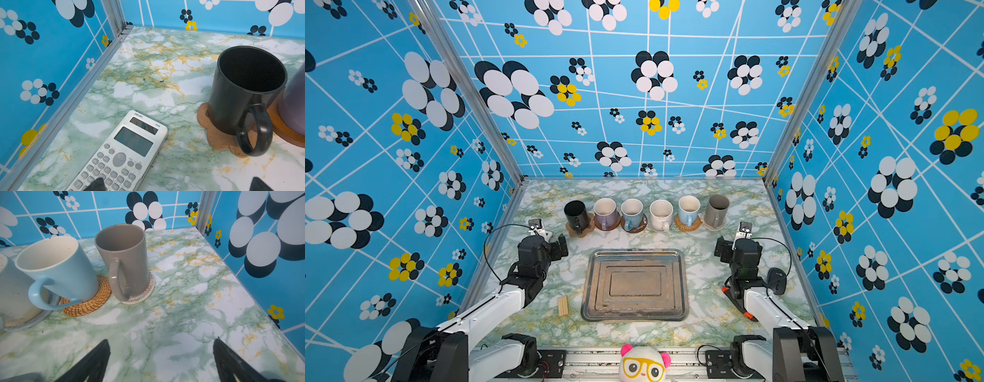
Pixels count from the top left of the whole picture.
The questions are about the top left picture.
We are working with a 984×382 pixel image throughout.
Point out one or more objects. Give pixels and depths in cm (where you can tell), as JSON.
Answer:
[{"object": "black cup", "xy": [245, 87]}, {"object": "calculator", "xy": [120, 160], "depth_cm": 21.7}]

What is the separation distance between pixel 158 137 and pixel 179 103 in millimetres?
80

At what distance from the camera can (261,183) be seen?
0.243ft

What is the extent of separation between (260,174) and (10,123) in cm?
41.1

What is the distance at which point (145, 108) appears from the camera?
0.934ft

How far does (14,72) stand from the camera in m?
0.299

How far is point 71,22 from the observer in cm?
38.8

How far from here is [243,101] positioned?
15.7cm

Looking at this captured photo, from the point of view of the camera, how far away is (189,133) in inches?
9.34

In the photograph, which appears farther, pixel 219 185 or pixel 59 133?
pixel 59 133

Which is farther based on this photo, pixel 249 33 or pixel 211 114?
pixel 249 33

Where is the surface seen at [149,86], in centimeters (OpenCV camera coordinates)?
(-0.3, -1.8, 31.7)

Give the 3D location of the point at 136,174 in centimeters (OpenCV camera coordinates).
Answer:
(-1.9, 9.8, 20.2)

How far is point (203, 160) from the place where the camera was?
208 mm

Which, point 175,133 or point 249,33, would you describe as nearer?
point 175,133

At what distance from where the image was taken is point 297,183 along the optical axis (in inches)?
6.50

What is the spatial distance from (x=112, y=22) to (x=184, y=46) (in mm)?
263

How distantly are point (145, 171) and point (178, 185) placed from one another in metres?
0.048
